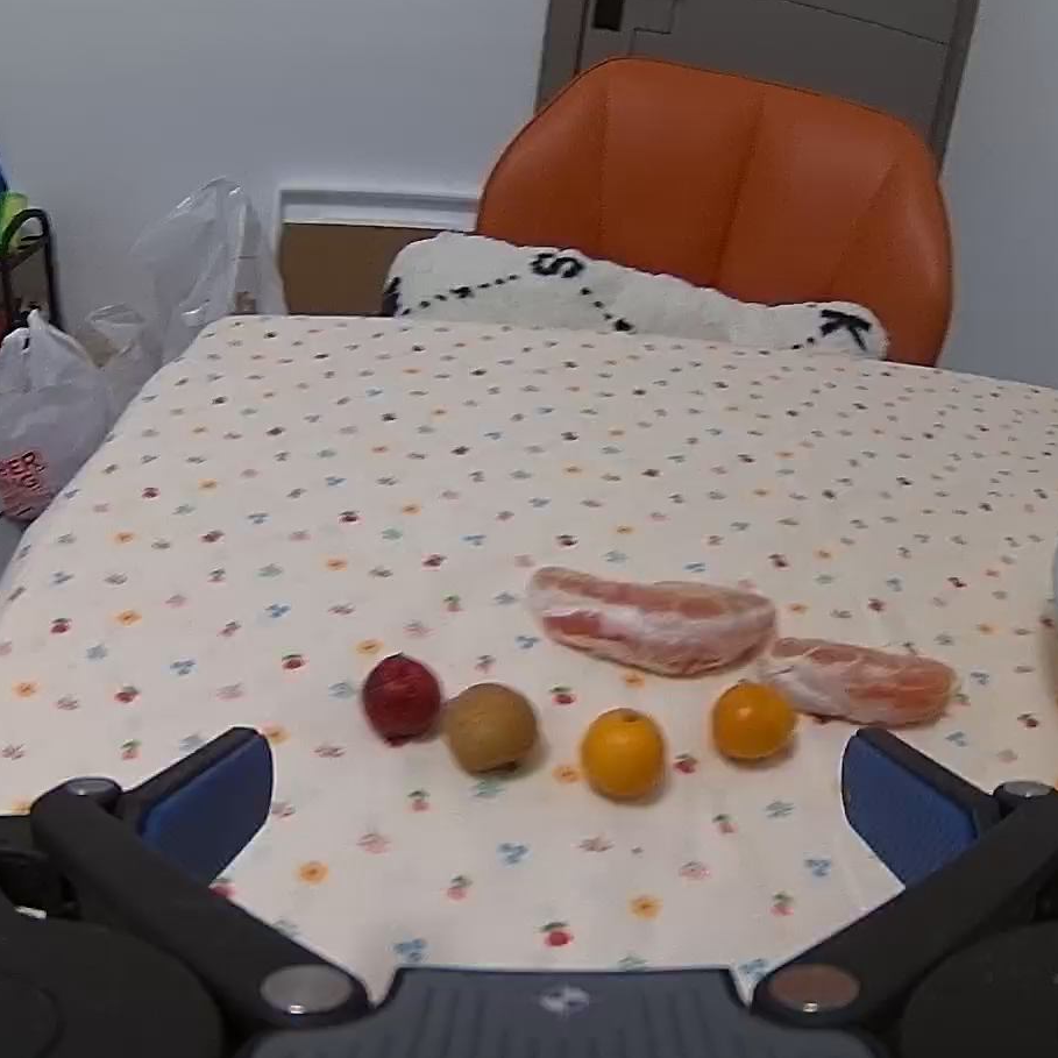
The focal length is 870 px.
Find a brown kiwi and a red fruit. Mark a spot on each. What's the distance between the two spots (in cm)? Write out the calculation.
Brown kiwi: at (491, 728), depth: about 23.6 cm
Red fruit: at (402, 696), depth: about 24.6 cm
Gap in the image plane: about 2.8 cm
Depth gap = 24.6 - 23.6 = 1.0 cm
Straight-line distance = sqrt(gap in the image plane^2 + depth gap^2) = sqrt(2.8^2 + 1.0^2) = 3.0 cm
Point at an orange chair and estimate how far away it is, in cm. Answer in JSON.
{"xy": [717, 200], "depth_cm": 83.5}
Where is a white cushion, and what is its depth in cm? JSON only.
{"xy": [627, 300], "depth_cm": 77.2}
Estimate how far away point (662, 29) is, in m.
1.46
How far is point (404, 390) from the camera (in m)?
0.44
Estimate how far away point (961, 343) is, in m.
1.60
